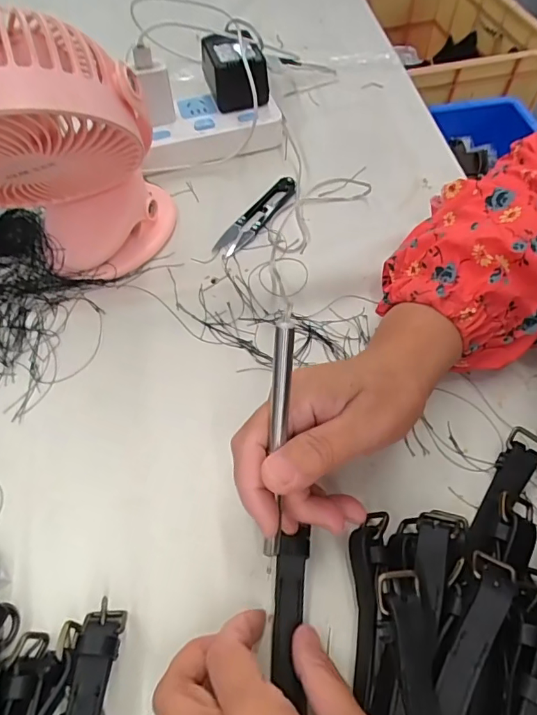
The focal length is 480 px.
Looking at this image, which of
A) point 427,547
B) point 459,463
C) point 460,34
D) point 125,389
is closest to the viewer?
point 427,547

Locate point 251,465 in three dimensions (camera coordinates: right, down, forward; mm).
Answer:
(-8, 51, 230)

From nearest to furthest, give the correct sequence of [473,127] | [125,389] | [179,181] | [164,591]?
[164,591] < [125,389] < [179,181] < [473,127]

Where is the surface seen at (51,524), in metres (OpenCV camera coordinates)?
(-0.131, 0.101, 0.292)

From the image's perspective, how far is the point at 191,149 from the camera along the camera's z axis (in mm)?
429

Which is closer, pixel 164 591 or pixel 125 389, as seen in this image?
pixel 164 591

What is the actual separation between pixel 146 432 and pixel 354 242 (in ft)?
0.721

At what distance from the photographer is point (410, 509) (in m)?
0.291

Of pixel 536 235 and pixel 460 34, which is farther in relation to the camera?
pixel 460 34

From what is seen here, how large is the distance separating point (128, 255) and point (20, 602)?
0.803 feet

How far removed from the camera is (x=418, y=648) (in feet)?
0.736

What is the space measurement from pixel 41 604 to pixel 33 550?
3.0cm

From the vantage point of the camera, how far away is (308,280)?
36.8 centimetres

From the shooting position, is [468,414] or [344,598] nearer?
[344,598]

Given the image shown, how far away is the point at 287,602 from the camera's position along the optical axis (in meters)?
0.264

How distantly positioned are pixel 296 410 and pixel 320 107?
1.244 feet

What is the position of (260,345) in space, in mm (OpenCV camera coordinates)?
(-6, -9, 354)

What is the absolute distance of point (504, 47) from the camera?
1281 mm

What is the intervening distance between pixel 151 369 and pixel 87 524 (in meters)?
0.110

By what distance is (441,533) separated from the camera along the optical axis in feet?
0.820

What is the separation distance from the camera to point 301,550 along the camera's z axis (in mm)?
268

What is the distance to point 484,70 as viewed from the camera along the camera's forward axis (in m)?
1.071

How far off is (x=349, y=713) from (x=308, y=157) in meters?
0.421
